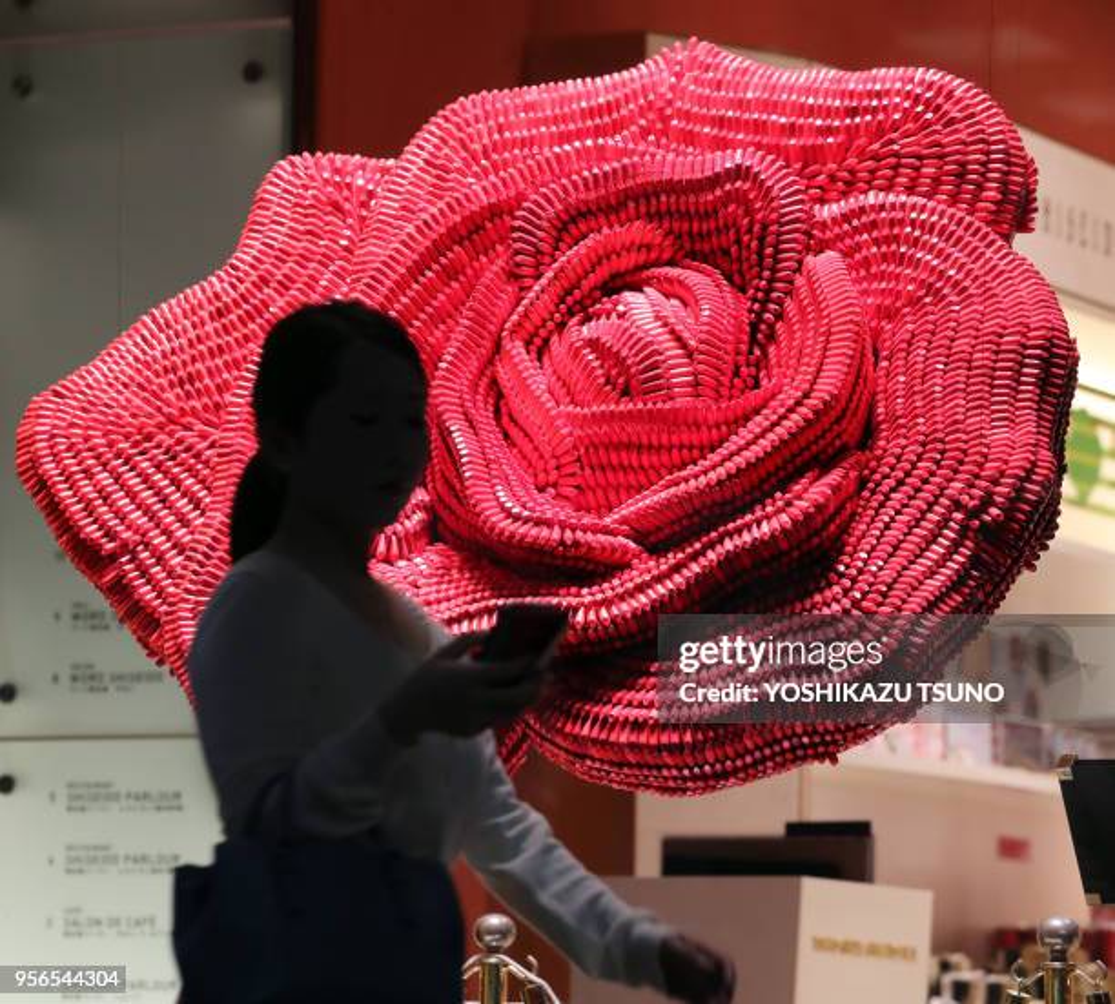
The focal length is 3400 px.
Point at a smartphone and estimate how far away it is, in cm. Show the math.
Location: (525, 631)
Endpoints: (480, 649), (567, 616)
Span in pixels = √((567 - 480)² + (649 - 616)²) = 93 px
Actual span ≈ 9.9 cm
Distance = focal length × actual span / span in pixels = 3400 × 9.9 / 93 = 361.9 cm
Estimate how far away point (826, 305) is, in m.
5.01
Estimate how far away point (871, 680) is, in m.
4.63
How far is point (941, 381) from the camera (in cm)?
500.2
